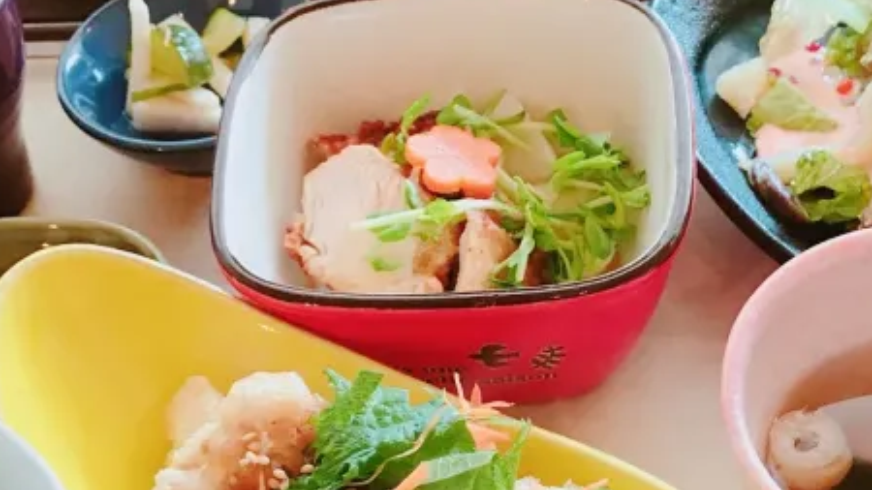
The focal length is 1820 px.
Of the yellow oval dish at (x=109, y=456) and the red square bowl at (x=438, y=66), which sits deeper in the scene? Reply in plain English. From the camera's viewpoint, the farther of the yellow oval dish at (x=109, y=456) and the red square bowl at (x=438, y=66) is the red square bowl.
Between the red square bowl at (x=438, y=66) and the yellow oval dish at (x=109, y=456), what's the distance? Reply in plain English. The straight-line distance between the red square bowl at (x=438, y=66) and the yellow oval dish at (x=109, y=456) is 12.4 cm.
